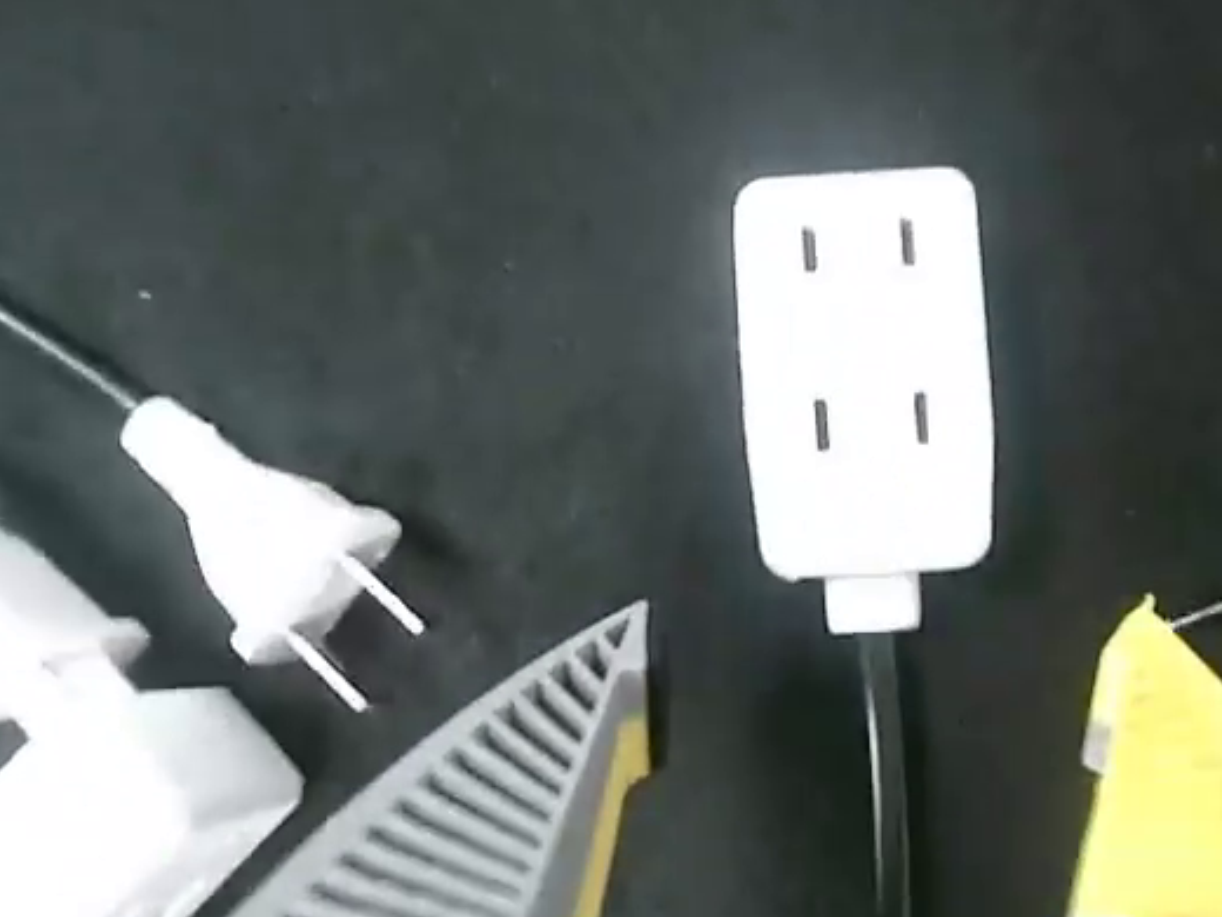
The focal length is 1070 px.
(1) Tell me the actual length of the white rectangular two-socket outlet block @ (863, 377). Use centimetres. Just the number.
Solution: 5.8
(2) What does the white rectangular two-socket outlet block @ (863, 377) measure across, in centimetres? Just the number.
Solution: 3.0
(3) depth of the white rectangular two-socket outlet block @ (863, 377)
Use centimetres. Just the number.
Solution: 13.0
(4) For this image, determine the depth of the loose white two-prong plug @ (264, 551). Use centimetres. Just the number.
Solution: 13.5
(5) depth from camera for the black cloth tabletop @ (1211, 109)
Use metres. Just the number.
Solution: 0.149
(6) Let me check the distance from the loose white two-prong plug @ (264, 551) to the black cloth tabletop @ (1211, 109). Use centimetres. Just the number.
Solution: 14.0
